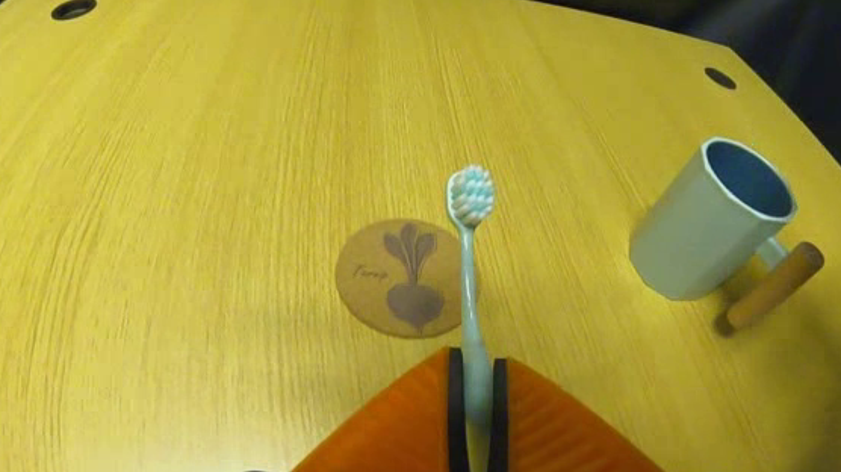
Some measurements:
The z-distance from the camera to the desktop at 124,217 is 22.6 centimeters.
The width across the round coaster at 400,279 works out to 6.9 centimeters.
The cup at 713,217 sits 25.7 centimeters from the camera.
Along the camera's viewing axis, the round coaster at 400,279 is 25.9 centimeters out.
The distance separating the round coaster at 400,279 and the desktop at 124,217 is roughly 17.2 centimeters.
